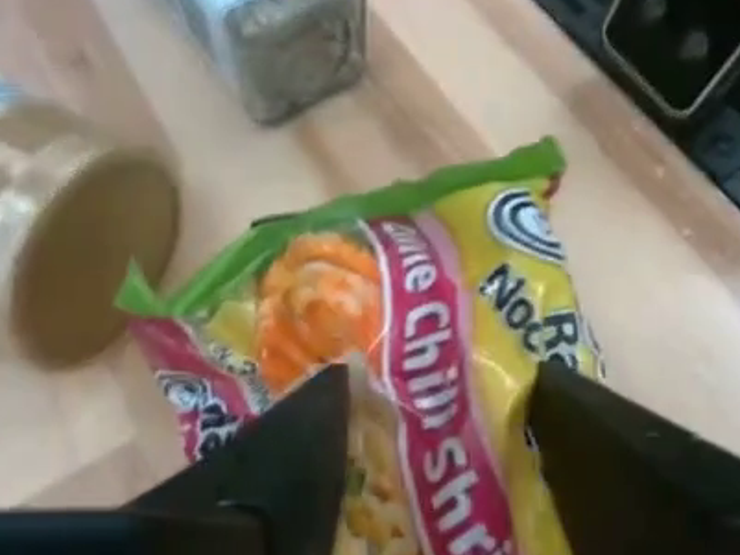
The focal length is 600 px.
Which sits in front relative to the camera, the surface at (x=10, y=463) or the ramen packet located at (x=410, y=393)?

The ramen packet located at (x=410, y=393).

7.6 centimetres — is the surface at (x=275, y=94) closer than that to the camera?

No.

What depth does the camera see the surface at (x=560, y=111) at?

~20 centimetres.

